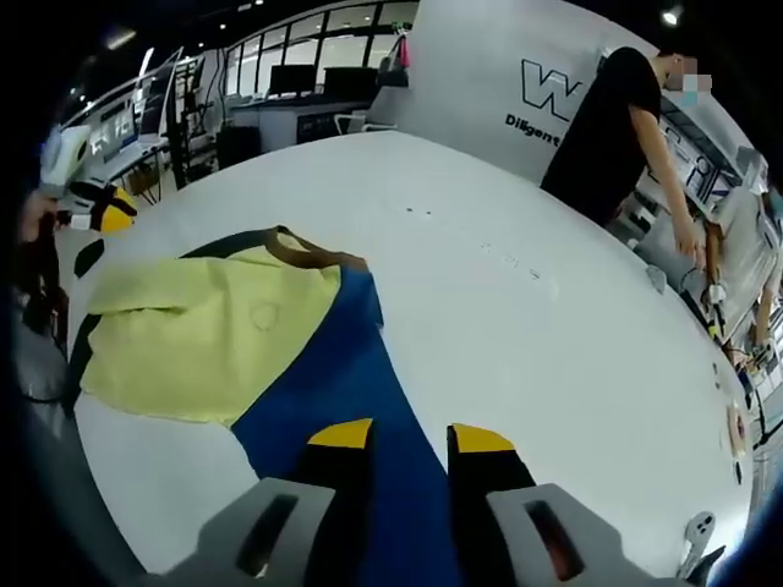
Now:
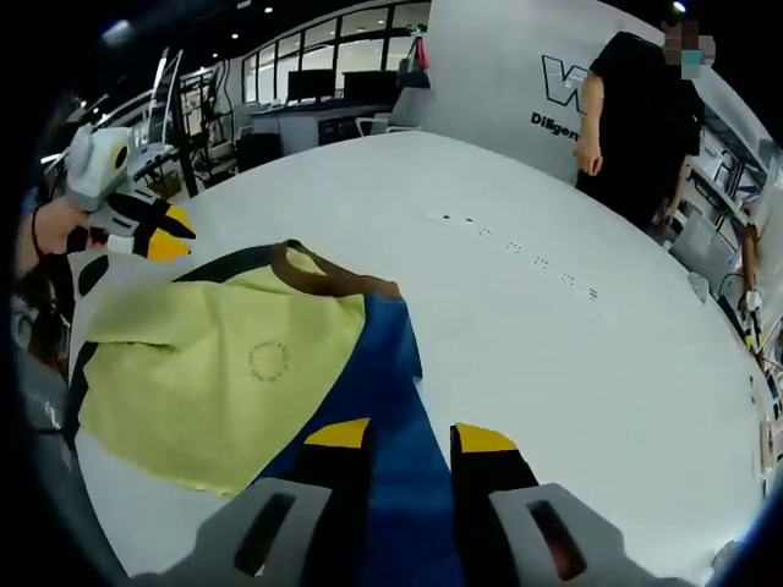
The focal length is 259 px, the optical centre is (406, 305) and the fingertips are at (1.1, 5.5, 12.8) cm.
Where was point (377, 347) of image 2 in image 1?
[348, 304]
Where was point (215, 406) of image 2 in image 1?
[220, 352]
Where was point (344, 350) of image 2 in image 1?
[324, 305]
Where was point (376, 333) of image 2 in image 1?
[348, 294]
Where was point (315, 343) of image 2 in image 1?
[302, 300]
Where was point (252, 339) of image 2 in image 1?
[252, 299]
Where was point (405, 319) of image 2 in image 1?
[371, 286]
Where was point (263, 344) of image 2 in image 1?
[261, 303]
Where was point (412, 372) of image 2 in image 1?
[376, 322]
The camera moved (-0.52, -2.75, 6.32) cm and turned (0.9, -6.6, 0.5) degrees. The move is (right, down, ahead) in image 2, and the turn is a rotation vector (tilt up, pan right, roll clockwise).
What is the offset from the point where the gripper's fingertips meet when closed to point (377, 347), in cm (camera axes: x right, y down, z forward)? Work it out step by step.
Match in image 1: (348, 304)
Lens distortion: small
With the camera's turn undone = (348, 304) rotated by (-0.9, 6.6, -0.5) degrees = (379, 308)
Shift in y = 308 − 347 = -39 px
Pixels from centre = 308 − 305 = 3 px
Depth = (focal length × move down − pixels from centre × move ahead) / shift = (259 × (-2.75) − 3 × 6.32) / (-39) = (-712.25 − 18.96) / (-39) = -731.21 / (-39) = 18.7 cm
Right of the camera = (x − centre x) × depth / focal length = (377 − 406) × 18.7 / 259 = -2.1 cm
Down from the camera = (y − centre y) × depth / focal length = (347 − 305) × 18.7 / 259 = 3.0 cm
From the fingertips = (right, down, depth) − fingertips = (-2.1, 3.0, 18.7) − (1.1, 5.5, 12.8) = (-3.2, -2.5, 5.9) cm
Would the fingertips close on that exact spot? no
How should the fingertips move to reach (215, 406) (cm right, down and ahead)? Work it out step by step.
Match in image 1: (220, 352)
Lens distortion: too large to triangulate
Estimated depth ≈ 13.8 cm
Right of the camera ≈ -13.6 cm
Down from the camera ≈ 7.2 cm
From the fingertips = (right, down, depth) − fingertips = (-13.6, 7.2, 13.8) − (1.1, 5.5, 12.8) = (-14.7, 1.7, 1.0) cm
Would the fingertips close on that exact spot? no
